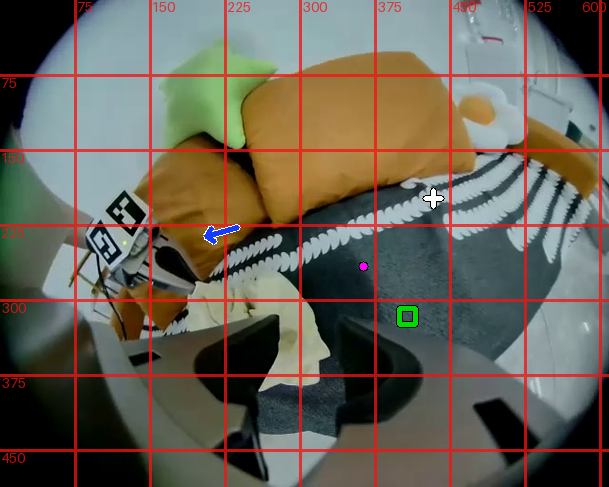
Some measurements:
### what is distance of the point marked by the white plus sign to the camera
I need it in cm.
about 19.9 centimetres

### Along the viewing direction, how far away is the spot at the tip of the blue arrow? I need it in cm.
about 30.5 centimetres

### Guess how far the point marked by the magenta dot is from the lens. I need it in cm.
about 20.3 centimetres

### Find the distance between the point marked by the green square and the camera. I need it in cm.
about 14.4 centimetres

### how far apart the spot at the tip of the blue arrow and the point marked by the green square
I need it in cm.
about 41.5 centimetres

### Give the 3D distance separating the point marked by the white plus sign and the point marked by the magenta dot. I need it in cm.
about 18.0 centimetres

